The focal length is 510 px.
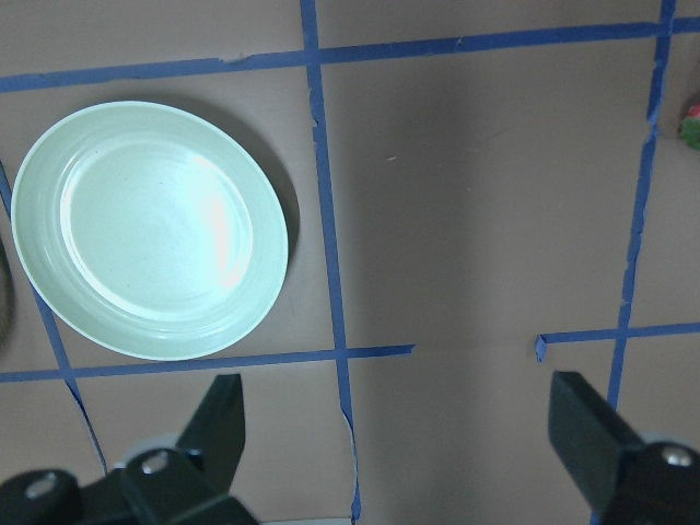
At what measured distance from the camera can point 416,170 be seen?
1.231 feet

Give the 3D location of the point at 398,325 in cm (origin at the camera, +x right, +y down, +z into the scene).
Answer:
(3.3, 5.4, 42.5)

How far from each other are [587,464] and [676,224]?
1.126 ft

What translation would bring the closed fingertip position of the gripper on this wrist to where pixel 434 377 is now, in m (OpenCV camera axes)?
(0.055, 0.063, 0.286)

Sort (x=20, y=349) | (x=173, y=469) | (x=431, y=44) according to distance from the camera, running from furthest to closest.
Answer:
(x=20, y=349)
(x=431, y=44)
(x=173, y=469)

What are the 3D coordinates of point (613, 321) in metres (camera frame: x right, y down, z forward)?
(0.212, 0.050, 0.426)

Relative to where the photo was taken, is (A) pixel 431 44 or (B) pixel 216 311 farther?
(B) pixel 216 311

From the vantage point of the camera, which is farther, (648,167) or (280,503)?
(280,503)

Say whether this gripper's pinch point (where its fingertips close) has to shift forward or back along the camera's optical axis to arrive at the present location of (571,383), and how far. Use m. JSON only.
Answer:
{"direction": "back", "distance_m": 0.026}

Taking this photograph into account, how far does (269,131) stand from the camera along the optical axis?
363 millimetres

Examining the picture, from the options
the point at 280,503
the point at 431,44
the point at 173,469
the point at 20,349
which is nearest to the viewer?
the point at 173,469

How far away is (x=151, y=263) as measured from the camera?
0.394m

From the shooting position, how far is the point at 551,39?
0.342m

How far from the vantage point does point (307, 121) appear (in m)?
0.361

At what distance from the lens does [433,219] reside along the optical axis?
0.390 m

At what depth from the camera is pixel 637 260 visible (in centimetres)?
40.5

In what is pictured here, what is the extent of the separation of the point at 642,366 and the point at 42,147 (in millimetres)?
501

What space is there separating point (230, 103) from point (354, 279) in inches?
6.32

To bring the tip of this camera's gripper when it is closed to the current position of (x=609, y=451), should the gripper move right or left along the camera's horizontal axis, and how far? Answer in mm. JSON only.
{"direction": "right", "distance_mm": 42}

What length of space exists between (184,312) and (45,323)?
0.397 feet

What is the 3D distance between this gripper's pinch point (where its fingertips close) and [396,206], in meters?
0.241

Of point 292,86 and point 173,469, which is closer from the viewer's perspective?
point 173,469

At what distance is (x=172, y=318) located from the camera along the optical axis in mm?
409

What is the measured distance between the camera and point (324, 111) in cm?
35.9

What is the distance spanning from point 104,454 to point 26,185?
262 millimetres

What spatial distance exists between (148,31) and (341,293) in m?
0.231

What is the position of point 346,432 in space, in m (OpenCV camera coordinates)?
(-0.011, 0.157, 0.467)
